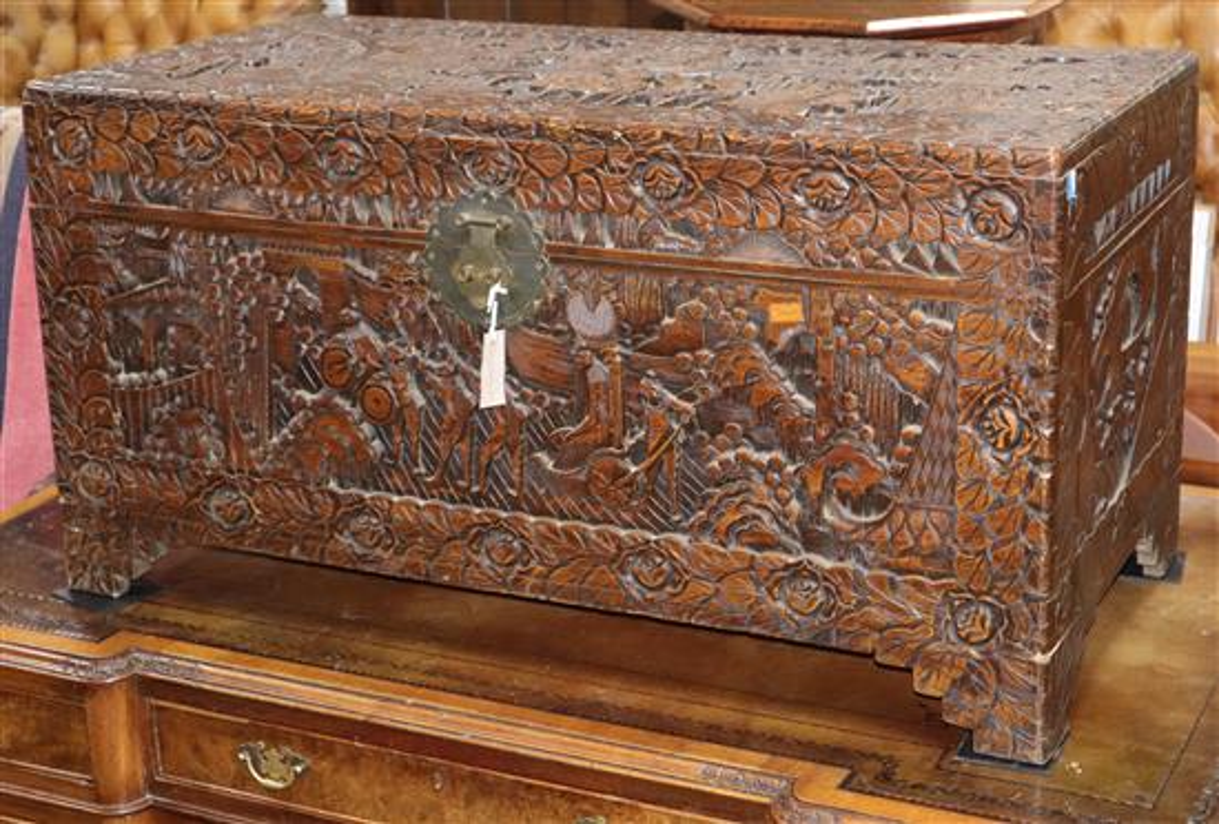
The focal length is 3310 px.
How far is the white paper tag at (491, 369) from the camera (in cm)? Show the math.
Opposite edges: (493, 330), (492, 408)
Physical size ≈ 7.3 cm
Size in the image = √((493 − 492)² + (408 − 330)²) = 78 px
Depth = focal length × physical size / size in the image = 3310 × 7.3 / 78 = 309.8 cm
